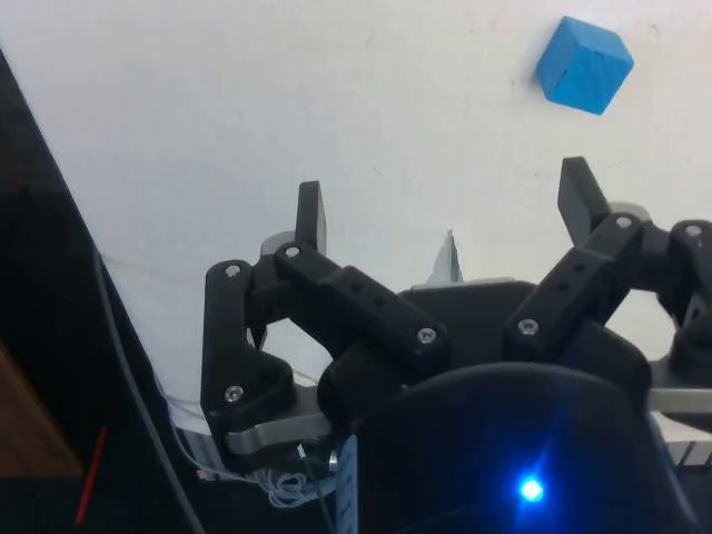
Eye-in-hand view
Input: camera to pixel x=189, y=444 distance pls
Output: Around 101.3 cm.
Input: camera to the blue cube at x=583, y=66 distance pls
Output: Around 51.8 cm.
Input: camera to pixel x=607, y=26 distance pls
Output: Around 54.7 cm.
